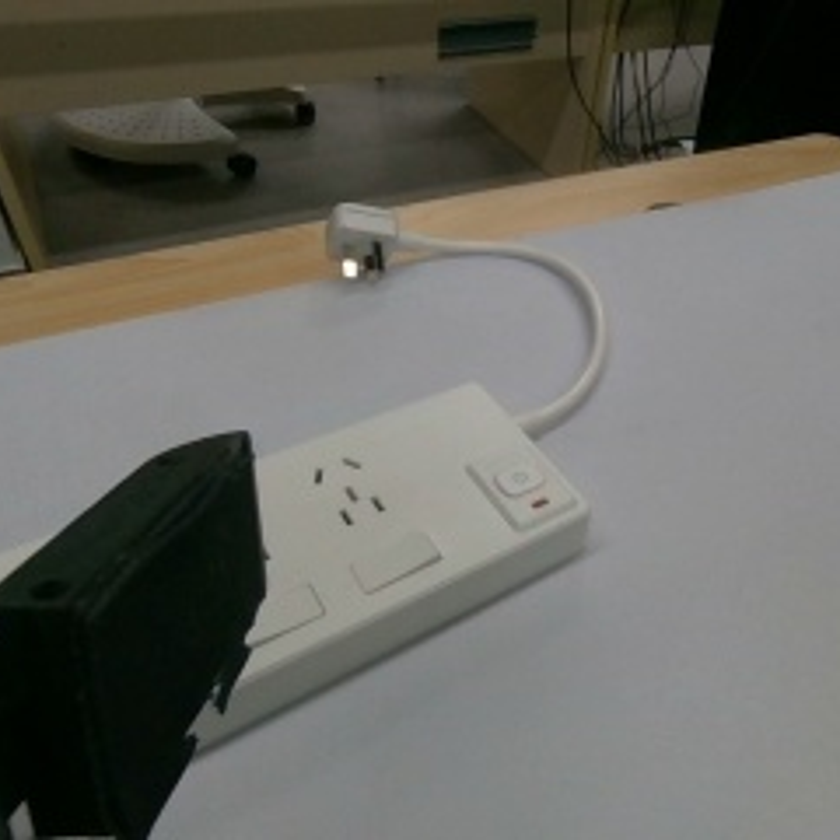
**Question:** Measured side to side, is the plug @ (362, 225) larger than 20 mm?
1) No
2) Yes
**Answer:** 2)

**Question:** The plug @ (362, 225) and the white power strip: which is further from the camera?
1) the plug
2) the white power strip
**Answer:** 1)

